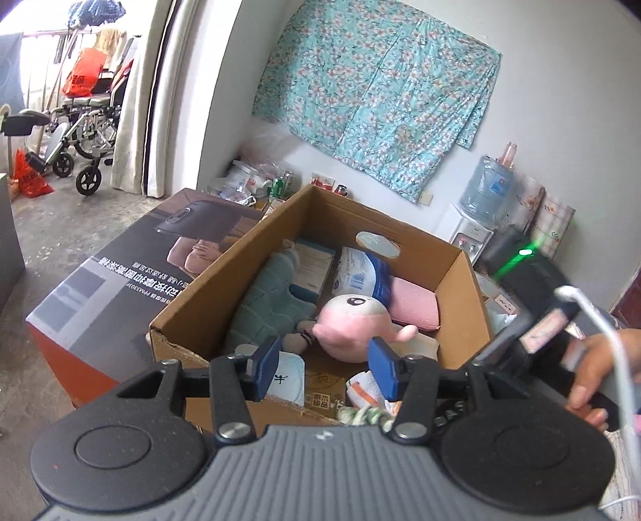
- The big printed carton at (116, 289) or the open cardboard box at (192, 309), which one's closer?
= open cardboard box
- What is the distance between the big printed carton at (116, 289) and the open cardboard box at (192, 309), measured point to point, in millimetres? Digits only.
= 256
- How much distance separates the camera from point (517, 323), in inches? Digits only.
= 6.1
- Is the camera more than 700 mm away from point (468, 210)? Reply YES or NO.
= YES.
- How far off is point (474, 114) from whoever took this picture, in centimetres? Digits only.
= 142.9
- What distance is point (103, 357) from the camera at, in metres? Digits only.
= 0.277
